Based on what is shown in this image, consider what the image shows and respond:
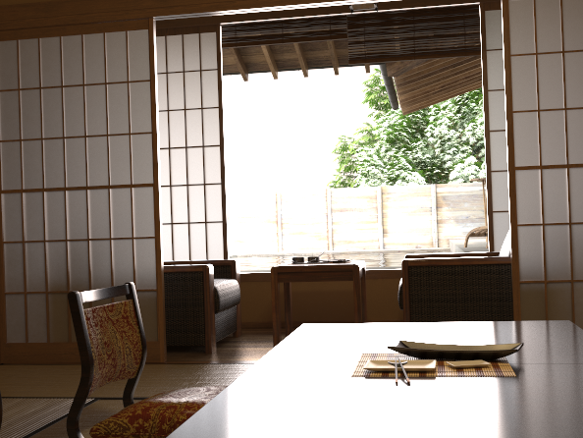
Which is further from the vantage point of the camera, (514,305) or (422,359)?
(514,305)

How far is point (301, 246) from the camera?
1257 cm

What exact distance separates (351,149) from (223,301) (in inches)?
619

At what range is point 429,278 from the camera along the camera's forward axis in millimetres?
4959

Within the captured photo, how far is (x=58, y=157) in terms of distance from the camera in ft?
28.6

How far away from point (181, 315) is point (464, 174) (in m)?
11.7

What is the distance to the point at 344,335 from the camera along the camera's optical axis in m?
3.01

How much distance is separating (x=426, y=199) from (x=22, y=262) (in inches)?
233

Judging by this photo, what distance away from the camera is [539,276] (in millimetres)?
7232

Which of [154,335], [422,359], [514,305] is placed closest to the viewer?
[422,359]

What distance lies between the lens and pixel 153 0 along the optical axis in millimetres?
4832

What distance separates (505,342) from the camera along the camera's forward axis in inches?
107

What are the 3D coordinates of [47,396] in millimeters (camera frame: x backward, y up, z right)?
(-3942, -810, -1115)

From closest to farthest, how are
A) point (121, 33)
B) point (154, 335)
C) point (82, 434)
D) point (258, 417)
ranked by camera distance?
1. point (258, 417)
2. point (82, 434)
3. point (154, 335)
4. point (121, 33)

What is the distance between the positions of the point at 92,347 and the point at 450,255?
324 centimetres

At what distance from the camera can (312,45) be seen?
306 inches

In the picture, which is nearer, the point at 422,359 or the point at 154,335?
the point at 422,359

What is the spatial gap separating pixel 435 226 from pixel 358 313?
7.23m

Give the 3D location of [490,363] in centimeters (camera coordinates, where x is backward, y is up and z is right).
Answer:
(-225, -37, 51)

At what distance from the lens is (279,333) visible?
5.29 meters

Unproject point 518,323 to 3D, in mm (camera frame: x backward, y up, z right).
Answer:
(-3199, -380, 825)

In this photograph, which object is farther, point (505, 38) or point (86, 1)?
point (86, 1)

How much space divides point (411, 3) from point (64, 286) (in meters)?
4.06
